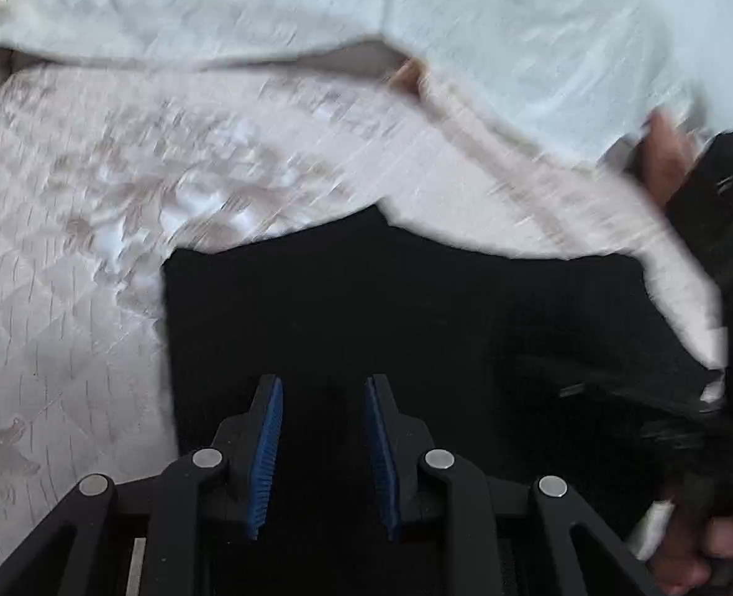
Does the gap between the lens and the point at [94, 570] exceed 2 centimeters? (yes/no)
Yes.
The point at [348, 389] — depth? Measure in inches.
5.8 inches.
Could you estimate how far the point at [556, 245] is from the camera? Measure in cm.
33.3 centimeters.
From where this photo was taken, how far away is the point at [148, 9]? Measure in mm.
268 millimeters.
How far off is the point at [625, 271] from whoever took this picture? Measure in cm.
29.2 centimeters.
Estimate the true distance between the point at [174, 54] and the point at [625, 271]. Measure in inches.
19.7 inches.
